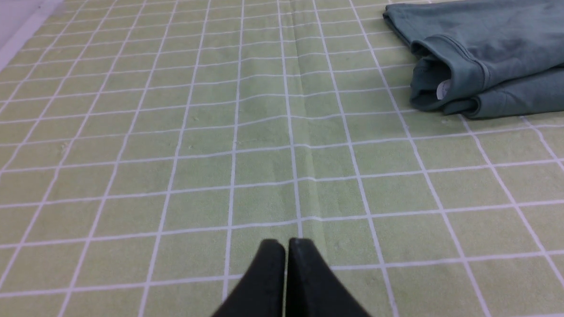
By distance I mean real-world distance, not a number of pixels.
Measure pixel <156, 200> to pixel <243, 223>, straight line.
Answer:
6.9 cm.
Which one's nearer, pixel <149, 169> or pixel <126, 0>?
Answer:
Pixel <149, 169>.
How far does pixel <256, 79> lie from the point of view of this shot?
Answer:
42.6 cm.
What's the z-distance of pixel <156, 200> from the camera?
Answer:
30.5 cm.
Taking 60 cm as the threshold, is pixel <428, 236> beyond it from the camera? (Y/N)
Answer:
N.
What is the direct line distance between pixel <428, 236> and pixel <126, 0>?
Answer:
53.0 cm.
